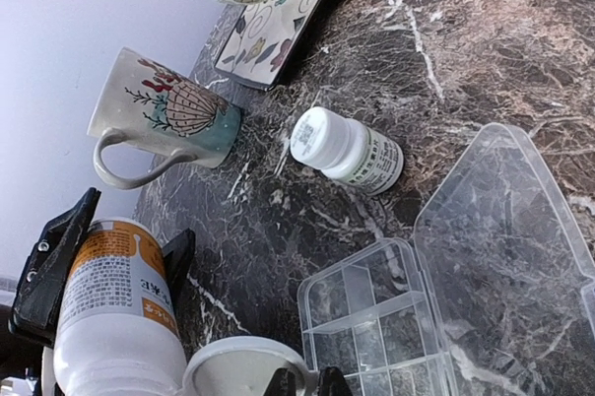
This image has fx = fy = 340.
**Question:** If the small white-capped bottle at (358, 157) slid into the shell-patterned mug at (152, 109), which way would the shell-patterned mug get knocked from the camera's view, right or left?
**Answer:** Left

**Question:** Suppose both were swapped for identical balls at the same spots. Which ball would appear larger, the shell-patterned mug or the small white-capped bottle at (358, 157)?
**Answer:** The small white-capped bottle

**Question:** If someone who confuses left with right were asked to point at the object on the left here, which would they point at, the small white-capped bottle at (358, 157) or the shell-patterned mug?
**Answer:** The small white-capped bottle

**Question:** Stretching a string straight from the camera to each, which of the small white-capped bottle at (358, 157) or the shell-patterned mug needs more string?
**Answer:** The shell-patterned mug

